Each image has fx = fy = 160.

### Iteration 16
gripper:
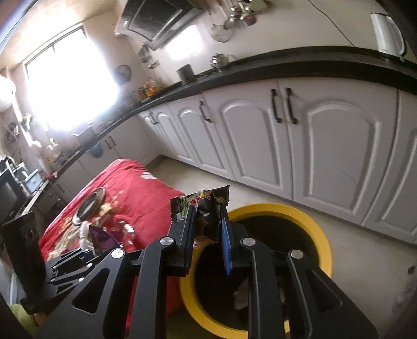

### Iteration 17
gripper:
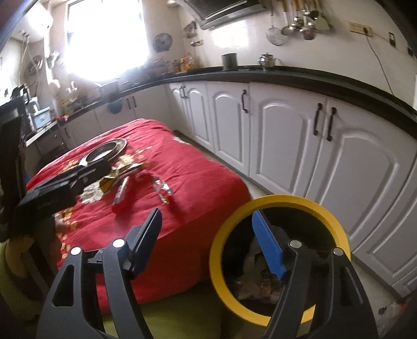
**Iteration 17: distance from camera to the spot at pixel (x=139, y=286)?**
I'd say 17.7 centimeters.

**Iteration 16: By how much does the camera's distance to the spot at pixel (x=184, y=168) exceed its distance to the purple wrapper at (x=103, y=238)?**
Depth difference is 146.1 centimeters.

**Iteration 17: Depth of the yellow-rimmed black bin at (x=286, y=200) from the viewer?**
I'd estimate 32.1 centimeters.

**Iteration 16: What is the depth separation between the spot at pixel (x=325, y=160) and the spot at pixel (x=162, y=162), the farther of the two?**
It's 147.1 centimeters farther away.

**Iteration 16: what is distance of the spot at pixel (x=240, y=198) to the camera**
Around 101.7 centimeters.

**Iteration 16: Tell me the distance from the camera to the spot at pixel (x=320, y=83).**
That's 31.4 centimeters.

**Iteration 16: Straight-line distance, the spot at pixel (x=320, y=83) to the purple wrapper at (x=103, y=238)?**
Best guess: 57.6 centimeters.

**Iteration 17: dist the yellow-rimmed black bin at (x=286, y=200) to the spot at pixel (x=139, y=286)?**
About 33.1 centimeters apart.

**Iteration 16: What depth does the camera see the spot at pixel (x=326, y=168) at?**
Roughly 47.6 centimeters.

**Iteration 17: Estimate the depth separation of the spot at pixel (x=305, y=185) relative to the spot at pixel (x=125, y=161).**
Close to 23.3 centimeters.

